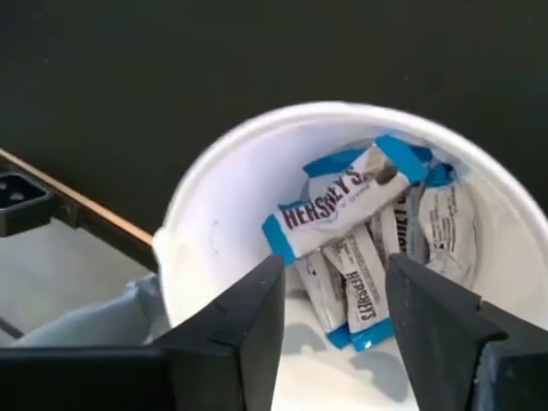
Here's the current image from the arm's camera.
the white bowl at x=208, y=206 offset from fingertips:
Left 5.1cm, up 0.2cm and forward 4.8cm.
